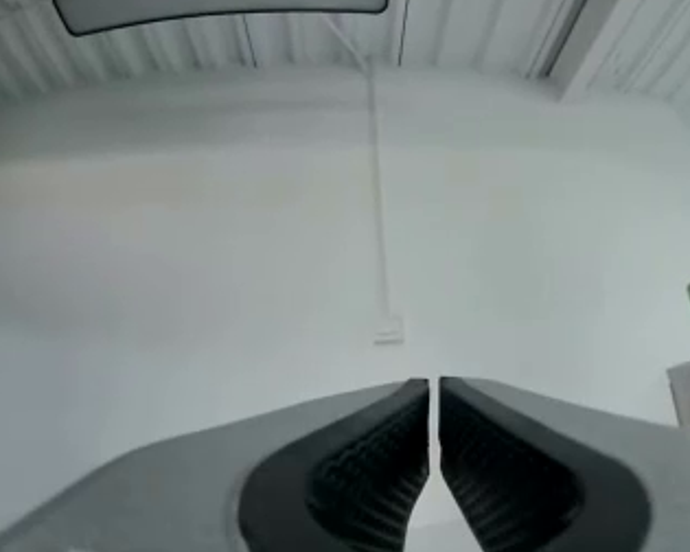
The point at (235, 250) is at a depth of 115.7 cm.
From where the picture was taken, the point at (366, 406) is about 9.5 cm away.
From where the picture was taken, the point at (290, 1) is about 85.7 cm away.
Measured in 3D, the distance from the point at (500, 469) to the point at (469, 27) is 173.6 cm.
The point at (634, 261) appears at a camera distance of 102.2 cm.
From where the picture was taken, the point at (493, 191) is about 116.9 cm away.
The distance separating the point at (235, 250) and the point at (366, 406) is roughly 113.4 cm.
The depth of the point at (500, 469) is 7.7 cm.
